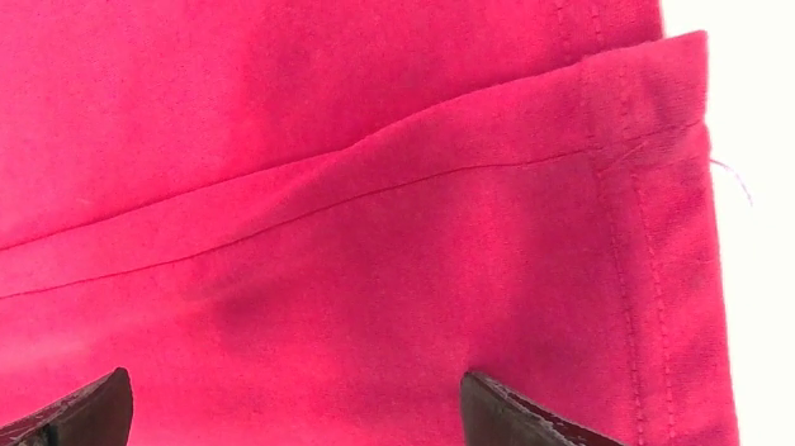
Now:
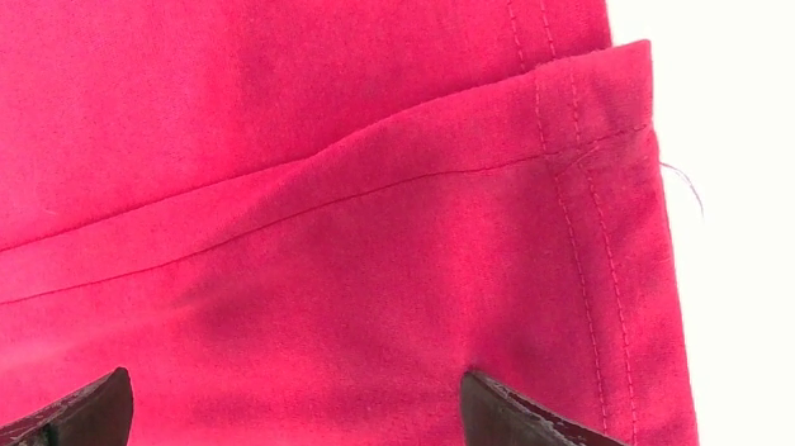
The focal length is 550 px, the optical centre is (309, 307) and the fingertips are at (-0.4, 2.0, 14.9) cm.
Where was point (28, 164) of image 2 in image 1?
[64, 154]
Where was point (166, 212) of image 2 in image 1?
[198, 202]
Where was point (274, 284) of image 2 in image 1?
[303, 276]
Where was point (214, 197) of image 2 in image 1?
[247, 188]
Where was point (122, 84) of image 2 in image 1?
[157, 75]
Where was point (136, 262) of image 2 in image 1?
[167, 253]
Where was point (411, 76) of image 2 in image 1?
[452, 67]
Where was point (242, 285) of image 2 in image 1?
[272, 277]
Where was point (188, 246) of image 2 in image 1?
[219, 237]
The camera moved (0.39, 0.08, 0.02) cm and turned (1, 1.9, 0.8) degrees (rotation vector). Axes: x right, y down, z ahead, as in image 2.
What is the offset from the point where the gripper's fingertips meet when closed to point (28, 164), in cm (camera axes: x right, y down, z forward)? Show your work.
Same point in image 1: (64, 154)
Lens distortion: small
Without the rotation = (64, 154) rotated by (-1, -1.9, -0.8) degrees = (41, 166)
Shift in x = 41 - 28 = 13 px
Pixels from centre = 41 - 309 = -268 px
Depth = (focal length * move right - pixels from centre * move ahead) / shift = (550 * 0.39 - (-268) * 0.02) / 13 = (214.5 - (-5.36)) / 13 = 219.86 / 13 = 16.9 cm
Right of the camera = (x - centre x) * depth / focal length = (28 - 309) * 16.9 / 550 = -8.6 cm
Down from the camera = (y - centre y) * depth / focal length = (164 - 307) * 16.9 / 550 = -4.4 cm
Offset = (right, down, depth) - fingertips = (-8.6, -4.4, 16.9) - (-0.4, 2.0, 14.9) = (-8.2, -6.4, 2.0) cm
Would the fingertips close on that exact spot? no
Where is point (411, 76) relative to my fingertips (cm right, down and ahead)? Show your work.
Same point in image 1: (452, 67)
Lens distortion: small
Without the rotation = (452, 67) rotated by (-1, -1.9, -0.8) degrees = (428, 78)
Shift in x = 428 - 411 = 17 px
Pixels from centre = 428 - 309 = 119 px
Depth = (focal length * move right - pixels from centre * move ahead) / shift = (550 * 0.39 - 119 * 0.02) / 17 = (214.5 - 2.38) / 17 = 212.12 / 17 = 12.5 cm
Right of the camera = (x - centre x) * depth / focal length = (411 - 309) * 12.5 / 550 = 2.3 cm
Down from the camera = (y - centre y) * depth / focal length = (76 - 307) * 12.5 / 550 = -5.2 cm
Offset = (right, down, depth) - fingertips = (2.3, -5.2, 12.5) - (-0.4, 2.0, 14.9) = (2.7, -7.2, -2.4) cm
Would the fingertips close on that exact spot? no
